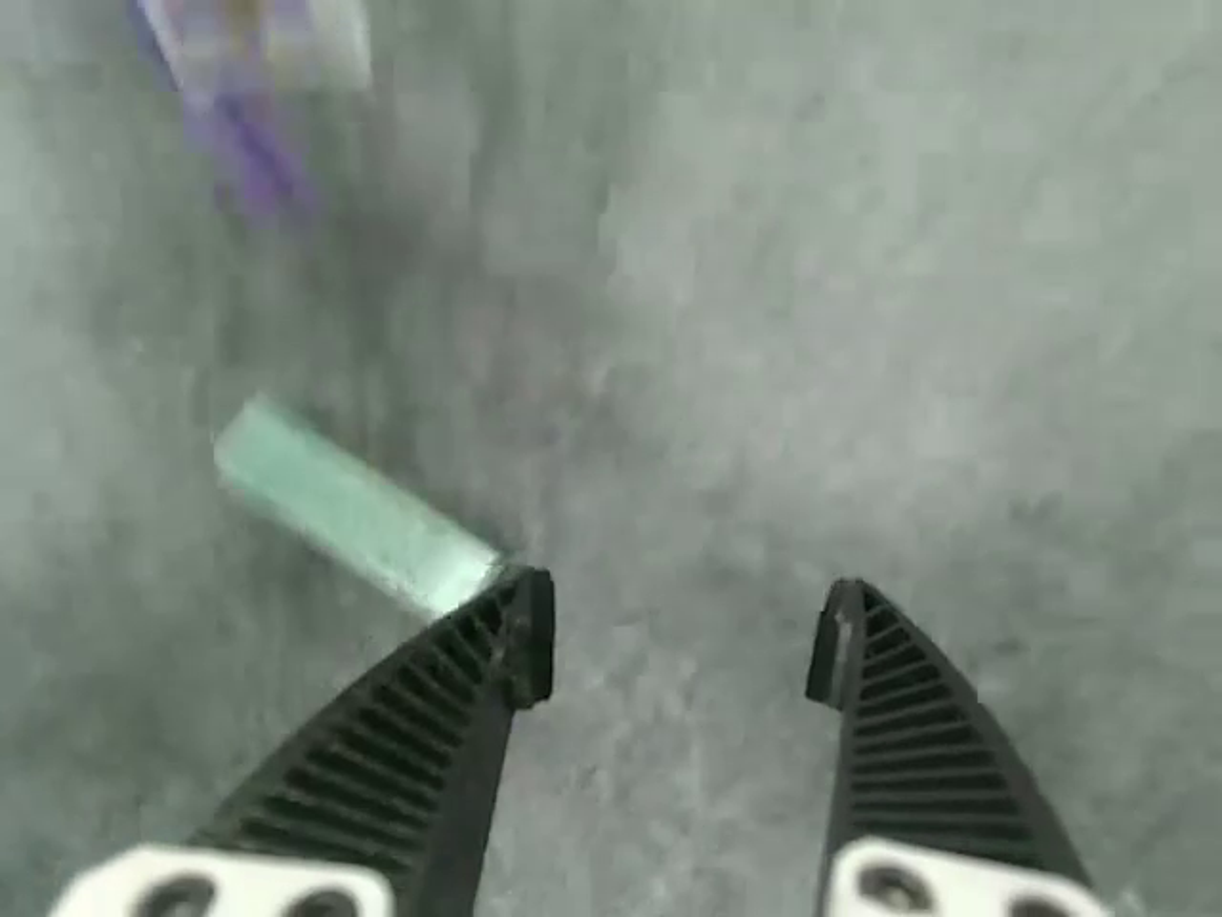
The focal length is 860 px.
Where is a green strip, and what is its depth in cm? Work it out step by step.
Location: (379, 530)
Edges: (326, 552), (377, 474)
Apparent size = sqrt((377 - 326)**2 + (552 - 474)**2) = 93 px
Actual size ~ 1.9 cm
Distance from the camera = focal length * actual size / apparent size = 860 * 1.9 / 93 = 17.6 cm
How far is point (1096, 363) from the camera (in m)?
0.18
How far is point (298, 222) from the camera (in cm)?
19.8
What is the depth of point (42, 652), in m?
0.18
